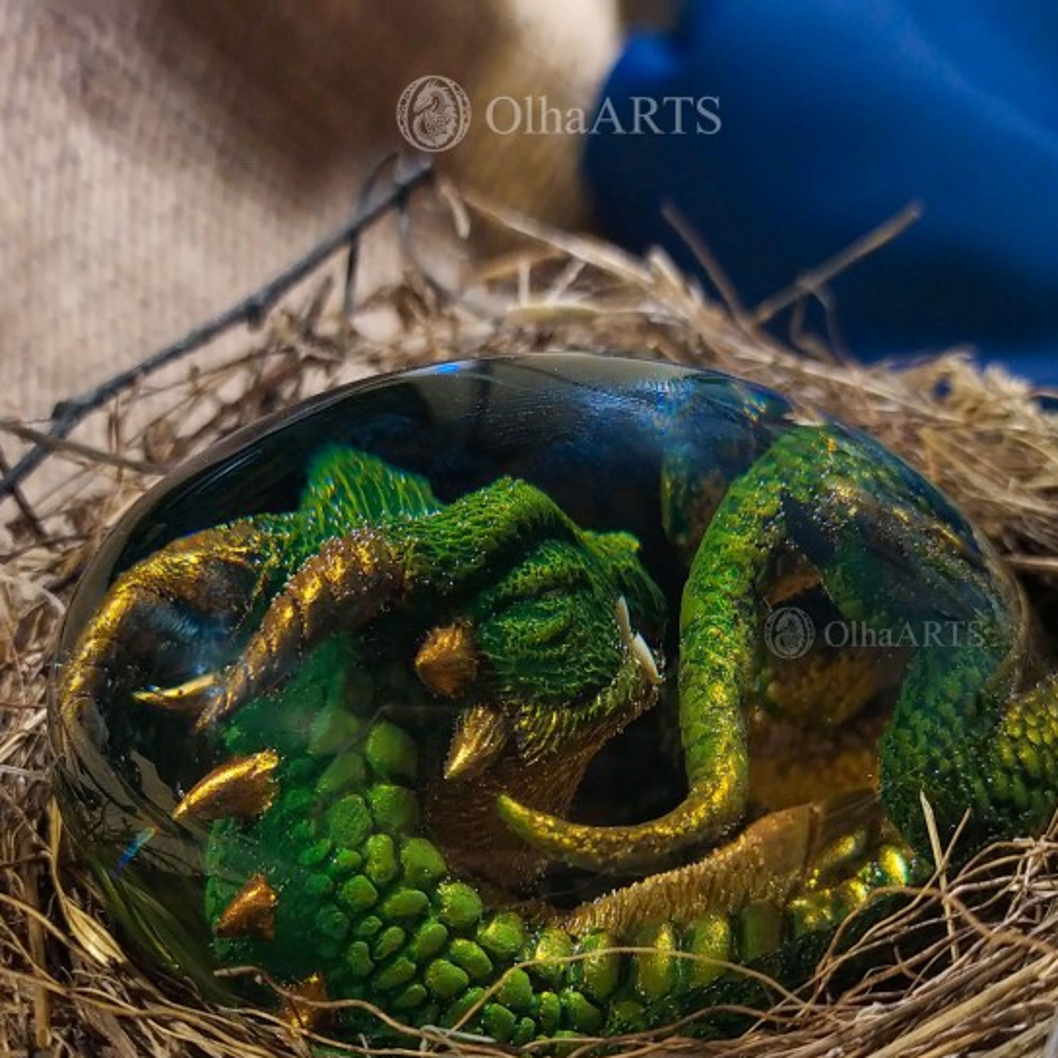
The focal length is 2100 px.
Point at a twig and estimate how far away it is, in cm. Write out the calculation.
Location: (835, 264)
Endpoints: (746, 323), (923, 208)
Size in pixels = √((923 − 746)² + (323 − 208)²) = 211 px
Actual size ≈ 2.1 cm
Distance = focal length × actual size ÷ size in pixels = 2100 × 2.1 ÷ 211 = 20.9 cm
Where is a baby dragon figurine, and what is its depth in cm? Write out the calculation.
Location: (542, 697)
Endpoints: (61, 736), (1039, 659)
Size in pixels = √((1039 − 61)² + (736 − 659)²) = 981 px
Actual size ≈ 5.9 cm
Distance = focal length × actual size ÷ size in pixels = 2100 × 5.9 ÷ 981 = 12.6 cm
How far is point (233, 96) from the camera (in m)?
0.218
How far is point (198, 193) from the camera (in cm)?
21.9
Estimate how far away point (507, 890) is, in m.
0.124
